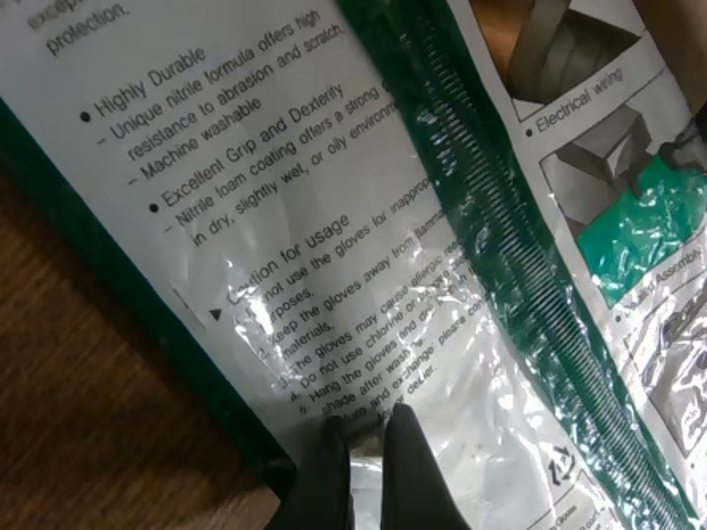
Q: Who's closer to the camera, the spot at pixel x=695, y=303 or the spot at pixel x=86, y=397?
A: the spot at pixel x=86, y=397
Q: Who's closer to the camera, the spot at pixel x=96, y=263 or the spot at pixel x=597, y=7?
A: the spot at pixel x=96, y=263
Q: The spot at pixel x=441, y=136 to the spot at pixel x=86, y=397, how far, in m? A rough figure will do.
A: around 0.08 meters
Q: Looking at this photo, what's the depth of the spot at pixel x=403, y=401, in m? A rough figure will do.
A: around 0.10 meters
